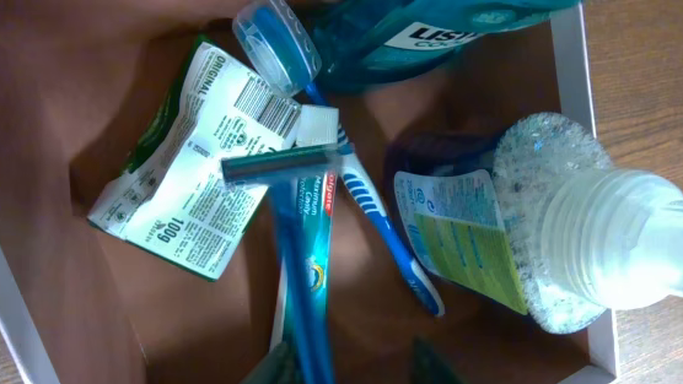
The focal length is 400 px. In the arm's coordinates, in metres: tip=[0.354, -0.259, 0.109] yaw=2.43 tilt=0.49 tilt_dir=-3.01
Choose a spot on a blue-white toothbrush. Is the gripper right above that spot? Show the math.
Blue-white toothbrush: at (272, 36)
Going straight down, the gripper lands at: (278, 267)
Error right in the image ≈ -0.008 m
Error up in the image ≈ 0.101 m
Image right, in the arm's axes = (cos(yaw), sin(yaw)) = (cos(2.43), sin(2.43)) = (-0.757, 0.653)
Image up, in the arm's axes = (-sin(yaw), cos(yaw)) = (-0.653, -0.757)
Move = error right × image right + error up × image up = -0.008 × (-0.757, 0.653) + 0.101 × (-0.653, -0.757) = (-0.060, -0.082) m
New position = tip + move = (0.354, -0.259) + (-0.060, -0.082) = (0.294, -0.341) m
Length of the move = √((-0.060)² + (-0.082)²) = 0.102 m
Lined up (within 0.02 m)? 0.102 ≥ 0.02, so no
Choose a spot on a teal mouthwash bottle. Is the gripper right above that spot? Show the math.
Teal mouthwash bottle: at (383, 38)
Going straight down, the gripper lands at: (278, 267)
Error right in the image ≈ 0.026 m
Error up in the image ≈ 0.094 m
Image right, in the arm's axes = (cos(yaw), sin(yaw)) = (cos(2.43), sin(2.43)) = (-0.757, 0.653)
Image up, in the arm's axes = (-sin(yaw), cos(yaw)) = (-0.653, -0.757)
Move = error right × image right + error up × image up = 0.026 × (-0.757, 0.653) + 0.094 × (-0.653, -0.757) = (-0.081, -0.054) m
New position = tip + move = (0.354, -0.259) + (-0.081, -0.054) = (0.273, -0.313) m
Length of the move = √((-0.081)² + (-0.054)²) = 0.097 m
Lined up (within 0.02 m)? 0.097 ≥ 0.02, so no
